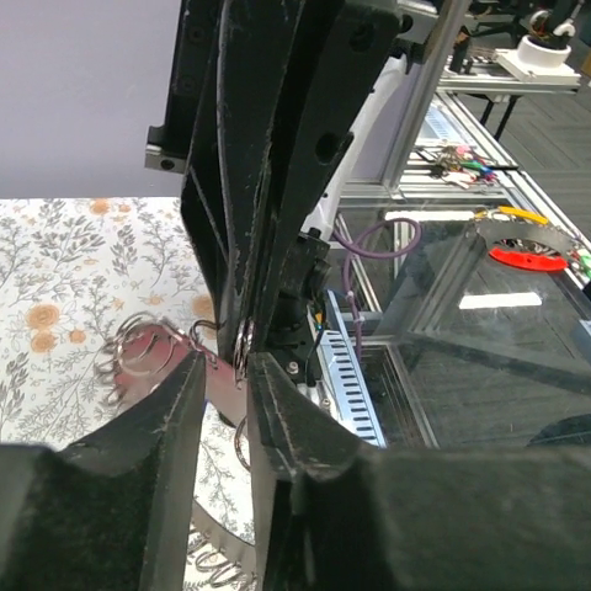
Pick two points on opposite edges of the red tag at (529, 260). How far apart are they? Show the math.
Real span: about 11.9 cm
Opposite edges: (490, 255), (567, 266)
Span in the image = sqrt((567 - 490)^2 + (266 - 255)^2) = 78 px
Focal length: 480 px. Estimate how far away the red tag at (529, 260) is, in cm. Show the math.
Depth = focal length * real span / span in the image = 480 * 11.9 / 78 = 73.2 cm
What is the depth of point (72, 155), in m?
0.752
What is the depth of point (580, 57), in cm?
351.5
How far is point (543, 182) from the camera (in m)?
2.565
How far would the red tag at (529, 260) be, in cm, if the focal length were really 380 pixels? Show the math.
Depth = focal length * real span / span in the image = 380 * 11.9 / 78 = 58.0 cm
